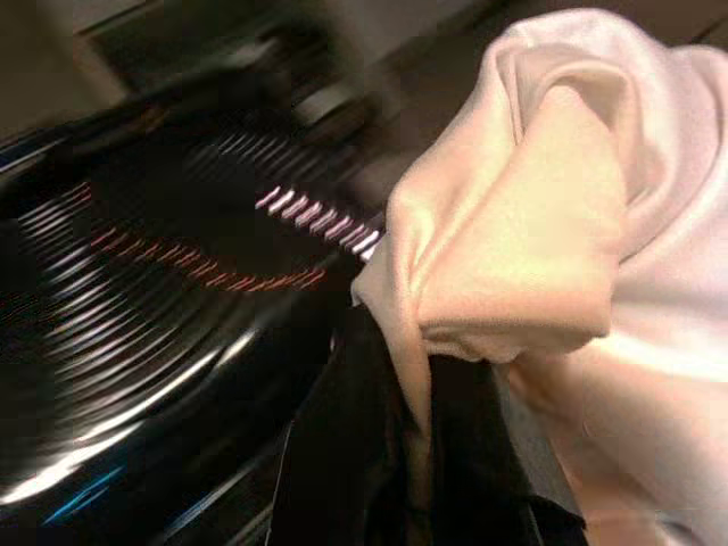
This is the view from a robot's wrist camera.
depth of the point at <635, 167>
roughly 4 in

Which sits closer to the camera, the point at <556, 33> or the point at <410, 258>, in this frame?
the point at <410, 258>

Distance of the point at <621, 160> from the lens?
roughly 3 in

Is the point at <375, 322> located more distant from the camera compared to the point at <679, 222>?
no

